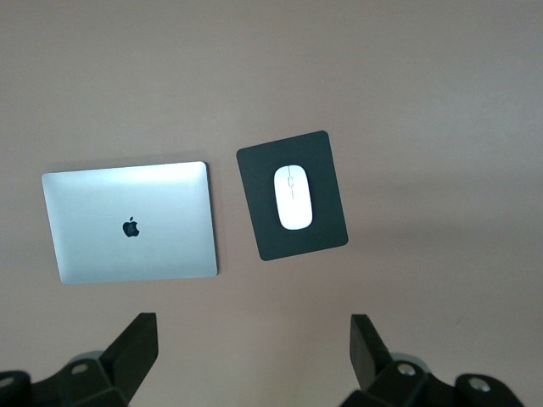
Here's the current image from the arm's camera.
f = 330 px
Q: Placing a thin print of this photo face down on a lightbox and looking down through the paper, which side would the laptop located at 129,224 appear on: right or left?
A: Right
Q: If told to leave out the narrower object, which of the laptop located at 129,224 or the mouse located at 293,197 would you keep?
A: The laptop
Q: Would the laptop located at 129,224 have to shift right in the image to move horizontally toward the mouse located at 293,197?
A: Yes
Q: Which one is the better candidate to be covered up by placing the other over it, the laptop located at 129,224 or the mouse located at 293,197?
A: The mouse
